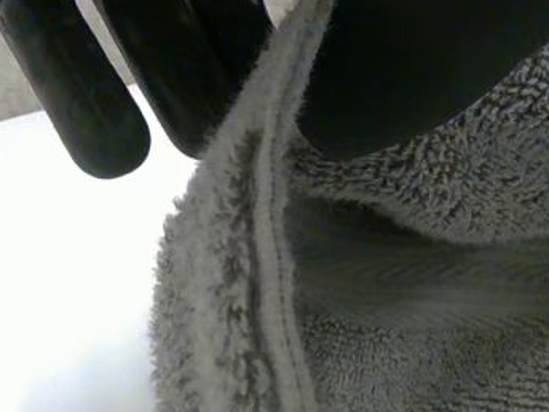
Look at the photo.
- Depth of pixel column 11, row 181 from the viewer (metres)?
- ~0.497 metres
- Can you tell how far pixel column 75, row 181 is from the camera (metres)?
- ~0.474 metres
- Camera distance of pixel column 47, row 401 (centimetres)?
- ~27.6 centimetres
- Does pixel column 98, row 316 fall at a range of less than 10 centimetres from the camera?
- Nope
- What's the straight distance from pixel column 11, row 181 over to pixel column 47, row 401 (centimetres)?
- ~26.9 centimetres
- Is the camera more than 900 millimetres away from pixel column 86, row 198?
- Nope
